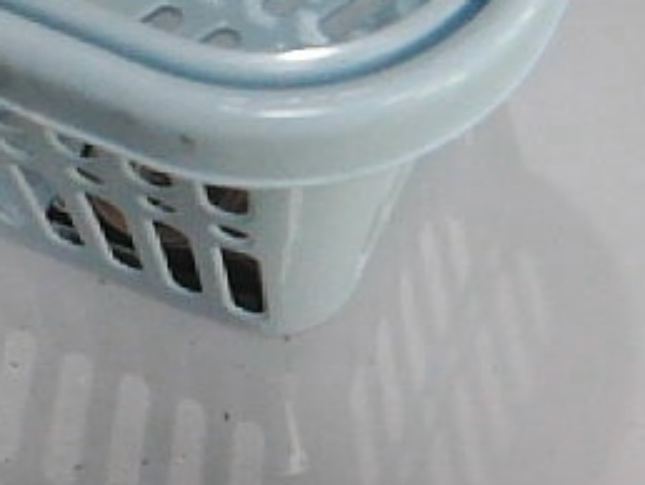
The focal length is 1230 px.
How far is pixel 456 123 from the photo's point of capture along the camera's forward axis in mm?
221

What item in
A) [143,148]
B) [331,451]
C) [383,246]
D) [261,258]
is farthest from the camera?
[383,246]

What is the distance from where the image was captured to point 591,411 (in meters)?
0.382

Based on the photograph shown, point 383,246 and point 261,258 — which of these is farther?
point 383,246

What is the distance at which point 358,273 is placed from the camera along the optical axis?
37.3cm

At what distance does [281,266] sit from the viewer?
1.046 feet

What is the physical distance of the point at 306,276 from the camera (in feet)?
1.089

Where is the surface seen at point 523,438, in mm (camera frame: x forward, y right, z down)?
(378, 63, 61)

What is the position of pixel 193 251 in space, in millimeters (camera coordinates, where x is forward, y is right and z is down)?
(329, -34, 2)

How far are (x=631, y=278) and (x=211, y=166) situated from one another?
0.223 m

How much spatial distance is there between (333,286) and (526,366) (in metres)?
0.077

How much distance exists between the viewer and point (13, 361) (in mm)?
384

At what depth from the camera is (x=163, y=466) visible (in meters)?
0.371

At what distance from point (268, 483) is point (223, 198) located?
115mm

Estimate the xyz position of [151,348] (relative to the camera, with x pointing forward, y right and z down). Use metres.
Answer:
(0.387, -0.054, 0.033)

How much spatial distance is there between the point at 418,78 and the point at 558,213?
0.212m

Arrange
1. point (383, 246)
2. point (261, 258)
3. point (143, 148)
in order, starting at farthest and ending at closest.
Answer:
point (383, 246), point (261, 258), point (143, 148)

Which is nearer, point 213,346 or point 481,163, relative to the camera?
point 213,346

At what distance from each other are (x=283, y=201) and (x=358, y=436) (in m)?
0.125

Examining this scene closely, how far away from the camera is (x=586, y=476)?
373mm

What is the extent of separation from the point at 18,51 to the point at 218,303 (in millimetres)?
159

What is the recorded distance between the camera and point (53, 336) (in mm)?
388
